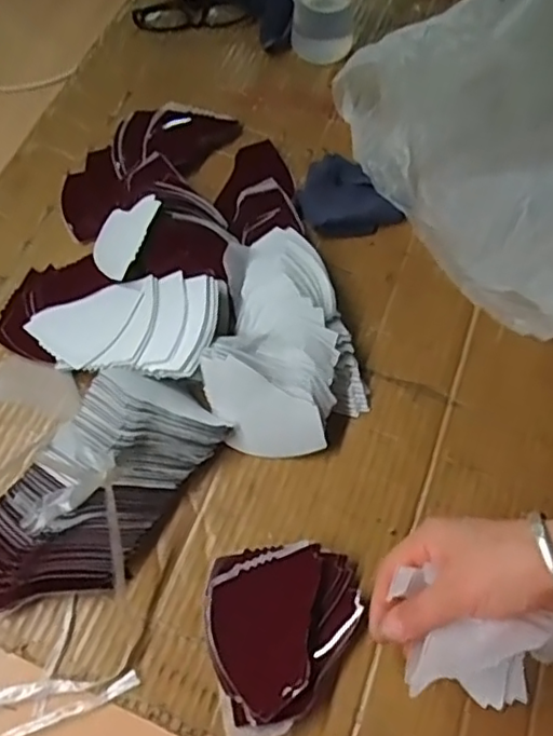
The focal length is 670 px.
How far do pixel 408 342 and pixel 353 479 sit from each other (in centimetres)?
12.8

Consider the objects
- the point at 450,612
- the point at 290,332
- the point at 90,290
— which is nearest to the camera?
the point at 450,612

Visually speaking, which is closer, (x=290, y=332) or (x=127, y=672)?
(x=127, y=672)

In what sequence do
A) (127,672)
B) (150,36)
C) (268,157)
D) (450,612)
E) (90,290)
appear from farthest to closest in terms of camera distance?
(150,36) > (268,157) > (90,290) > (127,672) > (450,612)

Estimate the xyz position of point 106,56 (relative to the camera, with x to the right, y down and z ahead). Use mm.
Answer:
(-183, -335, 690)

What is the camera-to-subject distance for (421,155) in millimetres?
605

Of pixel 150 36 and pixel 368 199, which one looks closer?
pixel 368 199

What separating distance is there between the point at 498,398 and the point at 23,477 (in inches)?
14.39

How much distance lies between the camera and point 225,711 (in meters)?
0.437

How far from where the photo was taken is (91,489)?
16.74 inches

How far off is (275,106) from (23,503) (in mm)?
464

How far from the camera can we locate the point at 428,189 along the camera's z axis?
607mm

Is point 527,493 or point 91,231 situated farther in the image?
point 91,231

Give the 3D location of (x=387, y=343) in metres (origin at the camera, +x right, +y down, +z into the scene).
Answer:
(0.092, -0.021, 0.562)

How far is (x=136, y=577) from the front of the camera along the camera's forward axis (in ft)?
1.571

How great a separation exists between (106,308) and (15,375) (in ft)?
0.307

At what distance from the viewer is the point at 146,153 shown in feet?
2.071

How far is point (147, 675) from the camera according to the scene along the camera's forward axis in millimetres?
453

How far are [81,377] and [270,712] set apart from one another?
282 mm

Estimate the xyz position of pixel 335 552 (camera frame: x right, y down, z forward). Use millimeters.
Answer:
(41, 129, 480)

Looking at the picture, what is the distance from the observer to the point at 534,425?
53.4 cm

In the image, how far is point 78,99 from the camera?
0.673 m

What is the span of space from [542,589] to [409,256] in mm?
310
